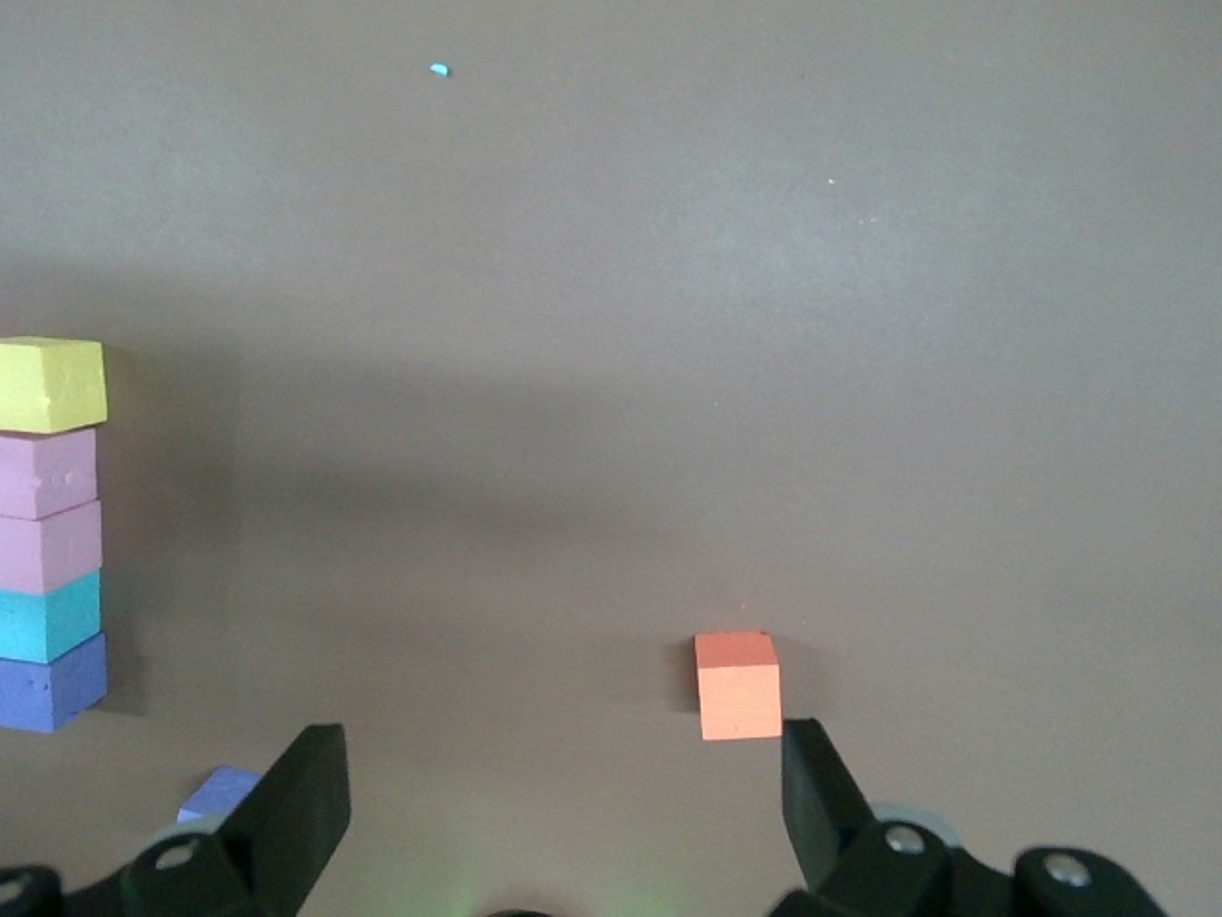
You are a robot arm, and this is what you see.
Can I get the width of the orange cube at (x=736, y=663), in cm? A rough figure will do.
6 cm
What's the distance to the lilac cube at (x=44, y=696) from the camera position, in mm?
583 mm
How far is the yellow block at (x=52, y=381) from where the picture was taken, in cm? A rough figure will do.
54 cm
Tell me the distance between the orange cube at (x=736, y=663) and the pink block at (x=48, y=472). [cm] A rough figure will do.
54 cm
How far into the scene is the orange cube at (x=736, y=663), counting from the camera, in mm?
553 mm
